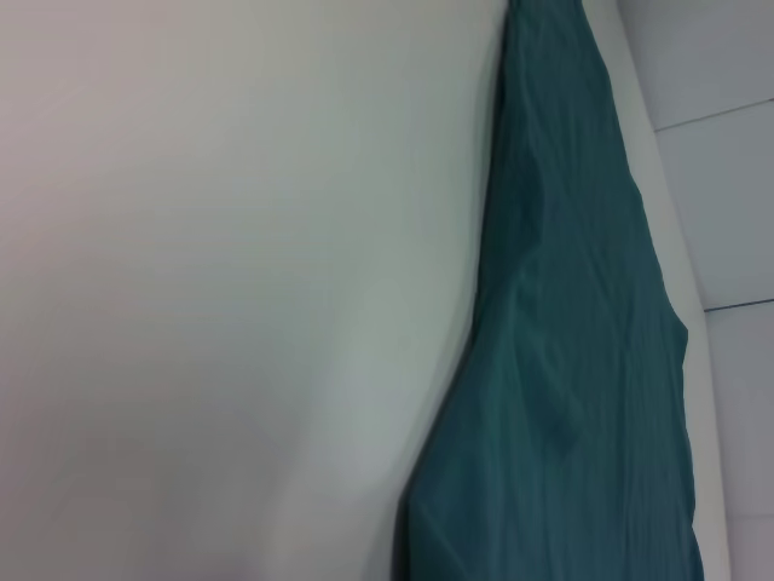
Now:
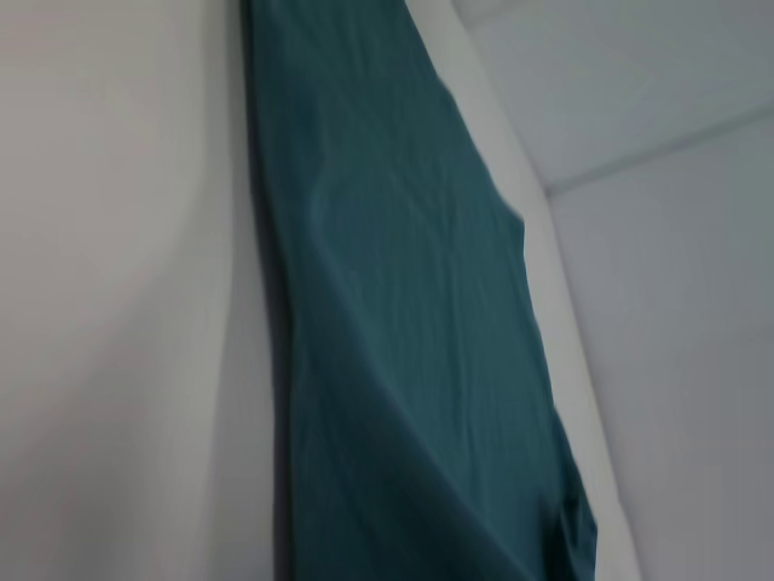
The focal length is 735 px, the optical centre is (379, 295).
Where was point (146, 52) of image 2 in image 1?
[440, 118]
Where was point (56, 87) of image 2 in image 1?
[387, 137]
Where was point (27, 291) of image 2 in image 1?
[356, 296]
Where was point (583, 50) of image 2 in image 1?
[773, 176]
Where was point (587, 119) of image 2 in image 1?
[764, 244]
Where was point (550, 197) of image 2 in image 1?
[709, 316]
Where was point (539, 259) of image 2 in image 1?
[694, 375]
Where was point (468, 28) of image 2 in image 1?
[658, 137]
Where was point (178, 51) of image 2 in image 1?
[459, 121]
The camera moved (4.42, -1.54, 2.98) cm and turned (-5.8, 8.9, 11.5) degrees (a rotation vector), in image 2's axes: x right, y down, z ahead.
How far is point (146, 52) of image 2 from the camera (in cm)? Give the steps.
Same point in image 1: (440, 118)
Lens distortion: small
Corrected for the turn = (440, 118) rotated by (5.8, -8.9, -11.5) degrees = (281, 39)
Shift in x = 281 - 146 = 135 px
Pixels from centre = 281 - 379 = -98 px
Depth = (focal length × move right - pixels from centre × move ahead) / shift = (735 × 4.42 - (-98) × 2.98) / 135 = (3248.7 - (-292.04)) / 135 = 3540.74 / 135 = 26.2 cm
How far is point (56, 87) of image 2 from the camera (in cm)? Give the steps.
Same point in image 1: (387, 137)
Lens distortion: small
Corrected for the turn = (387, 137) rotated by (5.8, -8.9, -11.5) degrees = (230, 68)
Shift in x = 230 - 56 = 174 px
Pixels from centre = 230 - 379 = -149 px
Depth = (focal length × move right - pixels from centre × move ahead) / shift = (735 × 4.42 - (-149) × 2.98) / 174 = (3248.7 - (-444.02)) / 174 = 3692.72 / 174 = 21.2 cm
